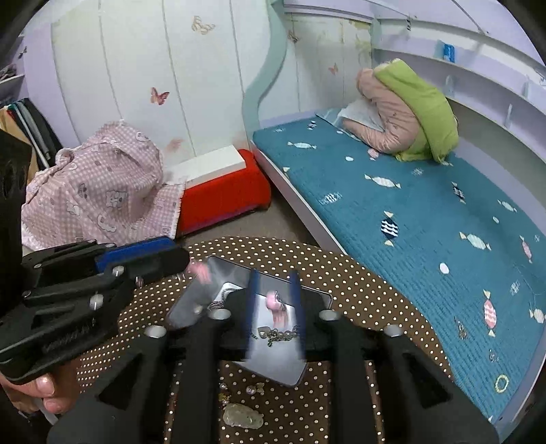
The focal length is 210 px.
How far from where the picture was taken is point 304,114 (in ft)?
4.600

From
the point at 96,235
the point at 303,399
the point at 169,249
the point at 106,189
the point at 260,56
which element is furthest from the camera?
the point at 260,56

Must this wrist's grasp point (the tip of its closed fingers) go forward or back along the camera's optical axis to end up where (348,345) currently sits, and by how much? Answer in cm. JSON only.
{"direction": "back", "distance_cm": 7.3}

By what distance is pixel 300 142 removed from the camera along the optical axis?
116.5 centimetres

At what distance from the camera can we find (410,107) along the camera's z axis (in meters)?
0.776

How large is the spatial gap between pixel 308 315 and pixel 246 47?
1.424m

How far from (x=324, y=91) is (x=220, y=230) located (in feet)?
4.117

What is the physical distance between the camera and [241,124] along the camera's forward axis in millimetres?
1303

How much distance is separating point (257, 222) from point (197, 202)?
0.400 meters

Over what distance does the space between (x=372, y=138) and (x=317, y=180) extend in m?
0.477

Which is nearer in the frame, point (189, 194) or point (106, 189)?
point (106, 189)

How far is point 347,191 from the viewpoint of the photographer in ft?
2.688

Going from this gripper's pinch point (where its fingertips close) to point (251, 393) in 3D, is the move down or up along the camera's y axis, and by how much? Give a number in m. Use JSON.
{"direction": "down", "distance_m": 0.146}

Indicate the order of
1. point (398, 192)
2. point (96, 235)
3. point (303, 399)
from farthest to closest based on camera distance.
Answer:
point (398, 192)
point (96, 235)
point (303, 399)

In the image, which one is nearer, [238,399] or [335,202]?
[238,399]

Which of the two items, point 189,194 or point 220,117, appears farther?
point 220,117

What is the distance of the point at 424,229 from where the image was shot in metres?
0.625

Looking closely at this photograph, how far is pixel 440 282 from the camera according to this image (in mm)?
473

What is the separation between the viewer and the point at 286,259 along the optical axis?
0.297 metres

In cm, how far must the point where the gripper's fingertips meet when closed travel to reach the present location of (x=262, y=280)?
9.4

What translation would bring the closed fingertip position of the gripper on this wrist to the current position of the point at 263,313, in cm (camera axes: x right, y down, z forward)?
(-1.3, 7.4, 11.2)

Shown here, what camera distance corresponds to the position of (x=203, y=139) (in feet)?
4.170

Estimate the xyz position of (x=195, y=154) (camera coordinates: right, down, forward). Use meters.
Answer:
(-0.530, -0.460, 1.314)

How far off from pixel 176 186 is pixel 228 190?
11.89 inches

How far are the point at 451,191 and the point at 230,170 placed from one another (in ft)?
3.932

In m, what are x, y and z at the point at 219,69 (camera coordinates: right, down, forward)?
(-0.327, -0.926, 1.003)

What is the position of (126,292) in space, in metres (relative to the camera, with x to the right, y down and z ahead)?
(-0.071, 0.034, 0.080)
